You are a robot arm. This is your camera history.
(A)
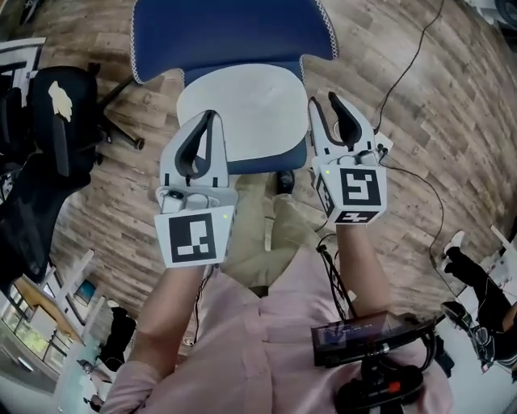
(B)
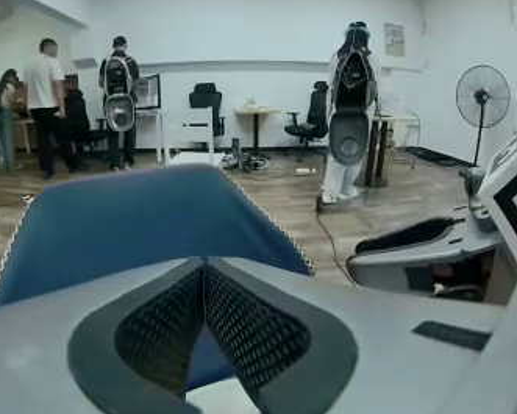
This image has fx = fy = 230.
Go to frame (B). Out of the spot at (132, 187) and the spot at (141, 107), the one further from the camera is the spot at (141, 107).
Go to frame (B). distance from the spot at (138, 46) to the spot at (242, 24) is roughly 157 cm
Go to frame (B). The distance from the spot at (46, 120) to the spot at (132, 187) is 278 cm.
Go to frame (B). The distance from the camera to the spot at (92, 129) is 283 cm.
